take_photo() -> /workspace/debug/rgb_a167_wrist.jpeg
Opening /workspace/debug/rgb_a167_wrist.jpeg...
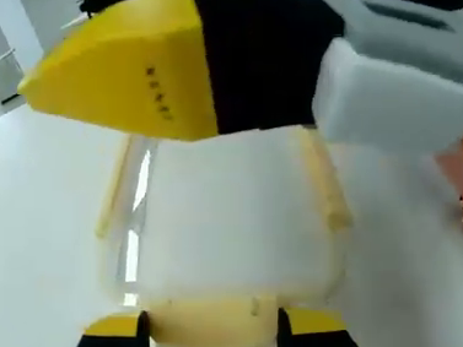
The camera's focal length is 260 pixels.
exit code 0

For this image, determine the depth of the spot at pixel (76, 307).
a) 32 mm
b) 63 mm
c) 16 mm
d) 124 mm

d

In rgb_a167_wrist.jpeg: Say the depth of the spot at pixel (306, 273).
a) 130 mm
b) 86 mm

a

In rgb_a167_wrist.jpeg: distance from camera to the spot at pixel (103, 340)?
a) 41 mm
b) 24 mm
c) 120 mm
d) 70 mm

d

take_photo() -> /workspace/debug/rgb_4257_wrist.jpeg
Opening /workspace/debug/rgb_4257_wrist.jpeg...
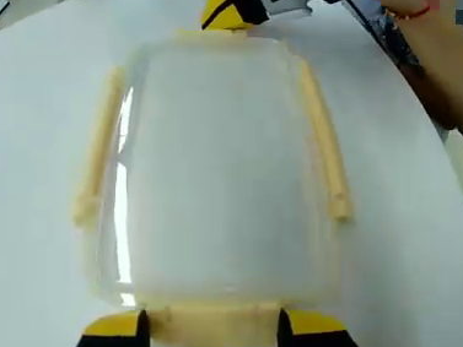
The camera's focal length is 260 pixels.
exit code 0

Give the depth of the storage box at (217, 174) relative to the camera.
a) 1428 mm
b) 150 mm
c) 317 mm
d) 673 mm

b

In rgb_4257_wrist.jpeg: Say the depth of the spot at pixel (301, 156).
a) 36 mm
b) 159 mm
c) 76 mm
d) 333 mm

b

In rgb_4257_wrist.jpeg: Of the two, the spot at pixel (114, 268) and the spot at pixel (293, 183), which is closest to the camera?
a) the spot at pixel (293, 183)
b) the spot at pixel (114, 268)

b

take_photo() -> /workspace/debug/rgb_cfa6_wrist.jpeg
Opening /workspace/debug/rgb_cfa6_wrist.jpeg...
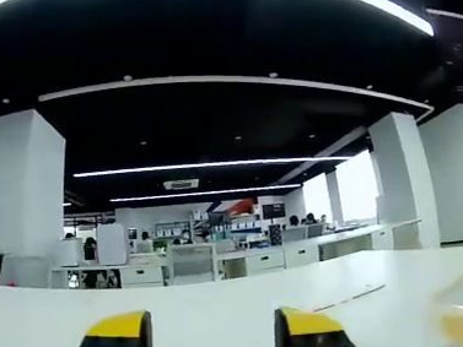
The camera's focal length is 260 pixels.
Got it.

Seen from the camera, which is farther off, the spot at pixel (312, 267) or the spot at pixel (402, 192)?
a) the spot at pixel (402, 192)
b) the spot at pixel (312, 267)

a

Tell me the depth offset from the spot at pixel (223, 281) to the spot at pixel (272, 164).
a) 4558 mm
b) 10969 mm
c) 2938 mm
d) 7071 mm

a

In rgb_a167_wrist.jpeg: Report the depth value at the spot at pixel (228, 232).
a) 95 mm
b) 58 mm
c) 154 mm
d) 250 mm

c

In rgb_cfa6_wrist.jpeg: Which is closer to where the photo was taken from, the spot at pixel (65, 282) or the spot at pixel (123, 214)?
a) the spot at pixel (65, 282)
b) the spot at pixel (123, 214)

a

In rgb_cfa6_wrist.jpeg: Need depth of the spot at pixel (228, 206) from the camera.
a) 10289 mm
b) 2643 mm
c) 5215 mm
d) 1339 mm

c

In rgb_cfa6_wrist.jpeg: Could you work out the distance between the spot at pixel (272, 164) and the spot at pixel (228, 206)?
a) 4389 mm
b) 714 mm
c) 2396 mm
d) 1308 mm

d

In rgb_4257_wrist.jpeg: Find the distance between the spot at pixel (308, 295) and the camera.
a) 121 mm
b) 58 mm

a

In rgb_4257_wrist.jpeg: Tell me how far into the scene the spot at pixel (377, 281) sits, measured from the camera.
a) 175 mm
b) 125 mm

b

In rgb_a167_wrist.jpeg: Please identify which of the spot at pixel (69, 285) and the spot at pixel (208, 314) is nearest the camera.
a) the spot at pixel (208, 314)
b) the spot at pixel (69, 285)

a

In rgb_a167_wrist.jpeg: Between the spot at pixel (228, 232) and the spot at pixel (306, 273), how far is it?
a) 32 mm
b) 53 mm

b

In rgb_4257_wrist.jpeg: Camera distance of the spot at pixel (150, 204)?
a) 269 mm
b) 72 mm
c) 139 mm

c

